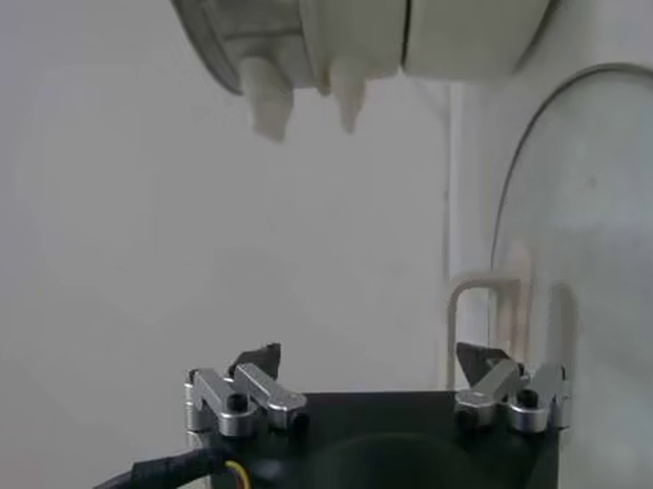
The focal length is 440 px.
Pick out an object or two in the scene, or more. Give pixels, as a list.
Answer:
- glass lid [633,267]

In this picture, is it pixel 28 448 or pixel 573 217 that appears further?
pixel 28 448

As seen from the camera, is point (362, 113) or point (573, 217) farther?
point (362, 113)

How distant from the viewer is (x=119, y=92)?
651 mm

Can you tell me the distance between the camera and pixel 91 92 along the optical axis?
0.66 m

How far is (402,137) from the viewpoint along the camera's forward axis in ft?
2.00

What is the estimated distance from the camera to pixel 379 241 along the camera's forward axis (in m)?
0.62

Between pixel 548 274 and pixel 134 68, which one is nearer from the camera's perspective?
pixel 548 274

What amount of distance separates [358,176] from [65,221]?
447mm

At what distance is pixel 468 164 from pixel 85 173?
1.805 feet

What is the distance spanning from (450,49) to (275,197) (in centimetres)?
39.8

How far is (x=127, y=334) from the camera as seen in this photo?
0.68 metres

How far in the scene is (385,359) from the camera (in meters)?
0.63

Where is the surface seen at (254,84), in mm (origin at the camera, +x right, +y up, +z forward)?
(-47, 105, 290)

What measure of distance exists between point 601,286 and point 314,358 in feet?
1.60

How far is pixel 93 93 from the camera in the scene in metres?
0.66

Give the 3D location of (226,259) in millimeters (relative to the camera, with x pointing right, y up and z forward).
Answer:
(-146, -23, 652)

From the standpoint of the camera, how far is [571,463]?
0.24 metres
